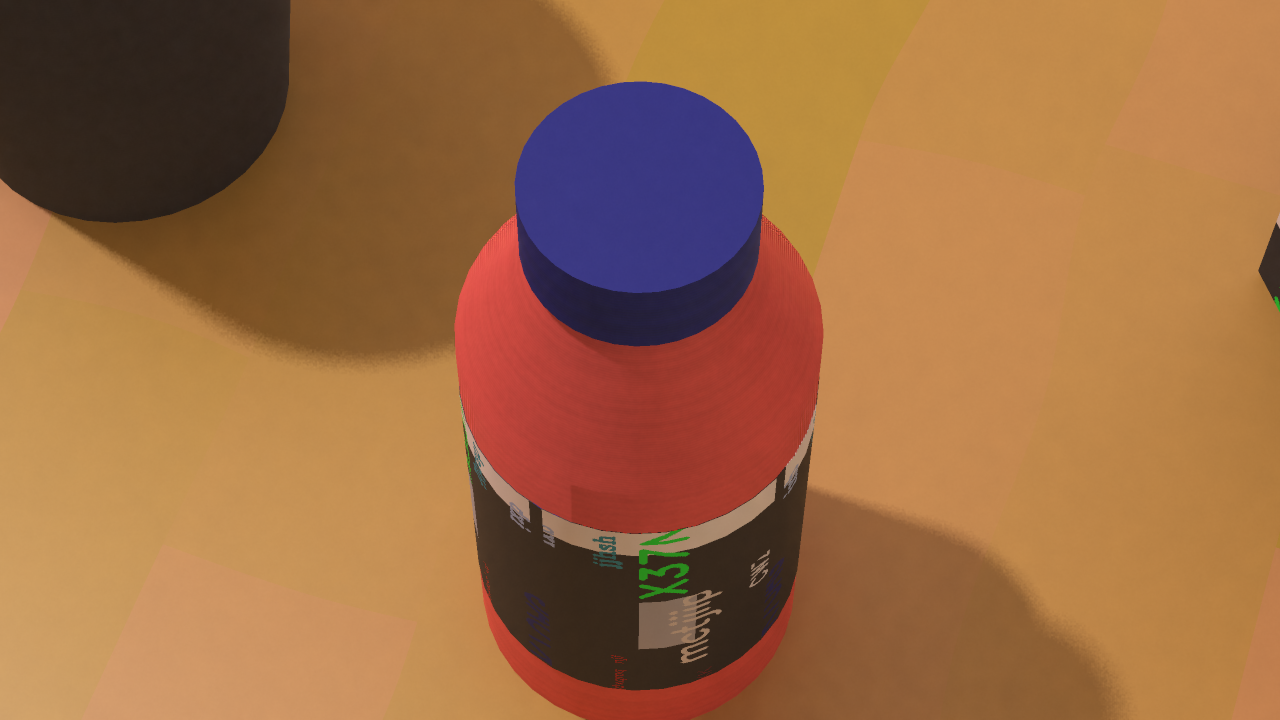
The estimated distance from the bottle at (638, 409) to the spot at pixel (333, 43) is 160 millimeters.
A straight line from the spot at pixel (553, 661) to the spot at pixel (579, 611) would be 23 millimeters long.
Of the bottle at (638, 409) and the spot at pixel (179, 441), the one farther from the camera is the spot at pixel (179, 441).
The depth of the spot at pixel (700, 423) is 363 millimeters.
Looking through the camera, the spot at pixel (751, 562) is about 399 millimeters away.
